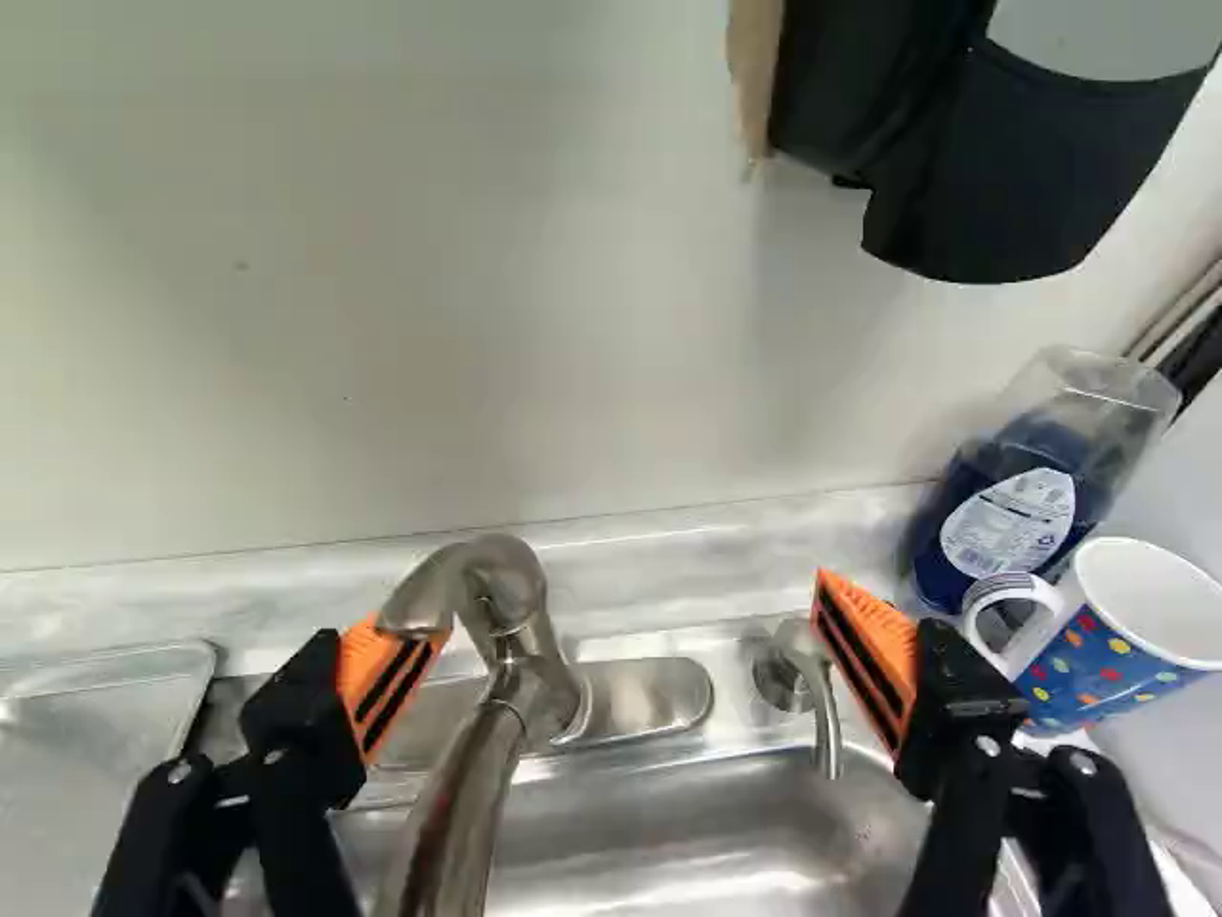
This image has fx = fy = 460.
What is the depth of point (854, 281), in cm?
25.1
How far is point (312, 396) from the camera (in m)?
0.259
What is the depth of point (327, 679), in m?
0.116
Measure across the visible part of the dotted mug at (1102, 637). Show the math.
Actual size ≈ 9.4 cm
Endpoints: (1073, 556), (1128, 706)
Size in the image = √((1128 - 1073)² + (706 - 556)²) = 160 px
